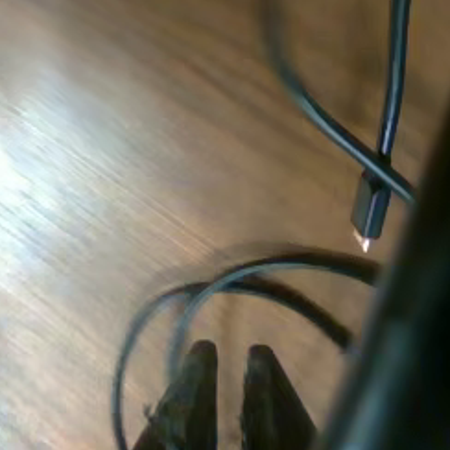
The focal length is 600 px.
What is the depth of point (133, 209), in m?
0.313
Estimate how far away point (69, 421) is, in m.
0.355
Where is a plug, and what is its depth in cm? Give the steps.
Location: (373, 198)
Opposite edges: (360, 247), (378, 177)
Apparent span = √((378 - 360)² + (247 - 177)²) = 72 px
Actual span ≈ 3.2 cm
Depth = focal length × actual span / apparent span = 600 × 3.2 / 72 = 26.7 cm
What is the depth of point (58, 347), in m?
0.351
